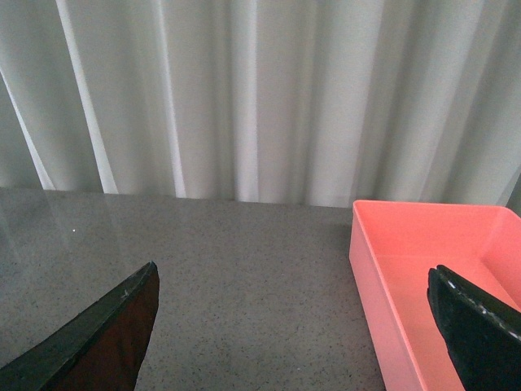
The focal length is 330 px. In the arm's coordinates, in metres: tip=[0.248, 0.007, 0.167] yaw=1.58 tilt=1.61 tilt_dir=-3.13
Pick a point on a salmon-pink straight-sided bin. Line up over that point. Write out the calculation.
Salmon-pink straight-sided bin: pixel (371, 286)
Where the gripper would land: below the image
Gap right in the image ≈ 0.128 m
Gap up in the image ≈ 0.230 m
Image right, in the arm's axes = (cos(yaw), sin(yaw)) = (cos(1.58), sin(1.58)) = (-0.009, 1.000)
Image up, in the arm's axes = (-sin(yaw), cos(yaw)) = (-1.000, -0.009)
Move = gap right · image right + gap up · image up = 0.128 · (-0.009, 1.000) + 0.230 · (-1.000, -0.009) = (-0.231, 0.126) m
Target = tip + move = (0.248, 0.007) + (-0.231, 0.126) = (0.017, 0.133) m
Length of the move = √((-0.231)² + 0.126²) = 0.263 m
Already lined up (within 0.02 m)? 0.263 ≥ 0.02, so no
